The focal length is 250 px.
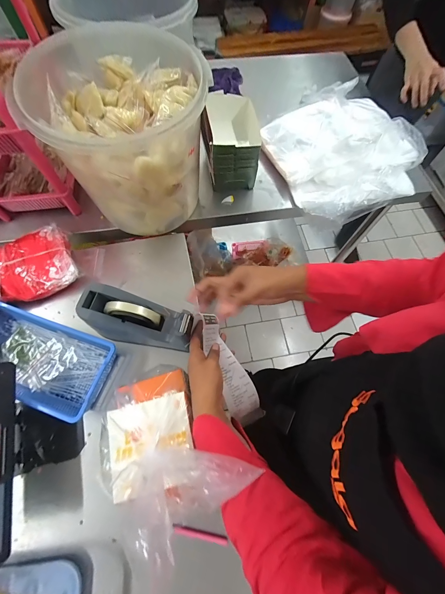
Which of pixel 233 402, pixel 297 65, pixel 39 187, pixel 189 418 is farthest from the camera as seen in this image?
pixel 297 65

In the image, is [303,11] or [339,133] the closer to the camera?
[339,133]

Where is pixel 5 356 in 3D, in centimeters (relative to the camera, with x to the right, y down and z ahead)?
(-39.9, 10.8, 45.8)

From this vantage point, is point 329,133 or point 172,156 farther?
point 329,133

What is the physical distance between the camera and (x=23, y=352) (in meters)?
0.464

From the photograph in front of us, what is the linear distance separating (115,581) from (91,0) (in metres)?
1.137

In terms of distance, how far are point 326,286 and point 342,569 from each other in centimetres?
29.8

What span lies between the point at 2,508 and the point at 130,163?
513 mm

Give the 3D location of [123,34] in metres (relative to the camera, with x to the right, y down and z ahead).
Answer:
(-0.179, -0.474, 0.451)

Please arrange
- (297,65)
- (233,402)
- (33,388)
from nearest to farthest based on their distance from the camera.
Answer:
(233,402)
(33,388)
(297,65)

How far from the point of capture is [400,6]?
595 millimetres

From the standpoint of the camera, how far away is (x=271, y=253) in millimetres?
1220

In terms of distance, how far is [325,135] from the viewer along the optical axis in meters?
0.629

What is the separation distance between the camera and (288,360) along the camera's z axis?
1.242 m

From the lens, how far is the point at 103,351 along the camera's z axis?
47.6 cm

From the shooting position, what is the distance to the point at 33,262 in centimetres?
50.6

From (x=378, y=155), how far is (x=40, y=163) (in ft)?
2.602

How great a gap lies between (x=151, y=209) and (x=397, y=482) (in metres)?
0.530

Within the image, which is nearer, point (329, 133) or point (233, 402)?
point (233, 402)

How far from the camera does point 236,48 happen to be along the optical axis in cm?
155.5

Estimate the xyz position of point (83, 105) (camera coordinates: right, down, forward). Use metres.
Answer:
(-0.247, -0.338, 0.443)

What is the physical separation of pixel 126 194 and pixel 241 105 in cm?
39.5

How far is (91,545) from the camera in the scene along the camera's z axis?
399 mm
